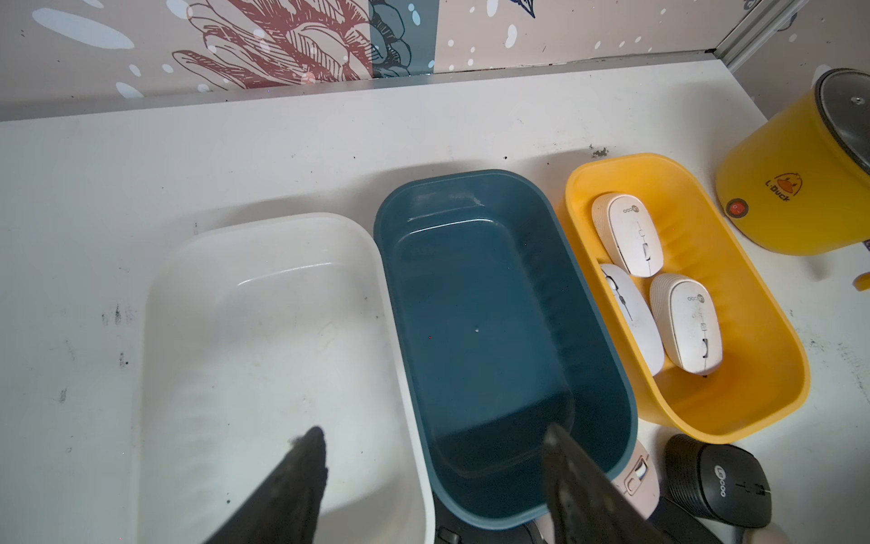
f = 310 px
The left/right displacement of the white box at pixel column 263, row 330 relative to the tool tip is fifteen centimetres left.
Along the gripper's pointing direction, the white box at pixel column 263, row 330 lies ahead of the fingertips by fifteen centimetres.
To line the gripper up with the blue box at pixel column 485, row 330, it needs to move five centimetres right.
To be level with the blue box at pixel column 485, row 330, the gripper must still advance seventeen centimetres.
